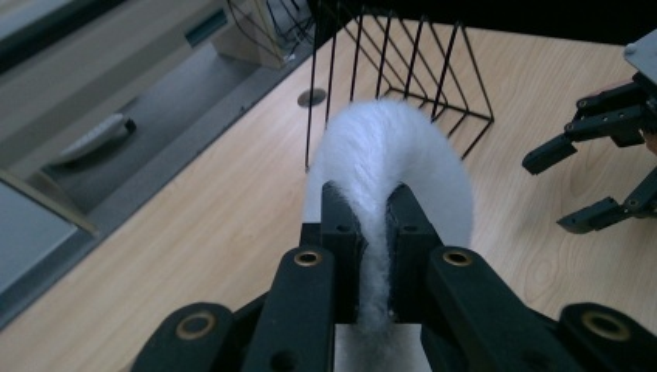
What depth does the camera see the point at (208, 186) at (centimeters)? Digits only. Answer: 47.6
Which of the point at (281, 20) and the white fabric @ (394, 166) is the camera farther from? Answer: point at (281, 20)
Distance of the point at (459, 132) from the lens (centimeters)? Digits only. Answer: 42.2
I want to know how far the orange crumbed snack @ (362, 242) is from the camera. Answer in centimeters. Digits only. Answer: orange crumbed snack not visible
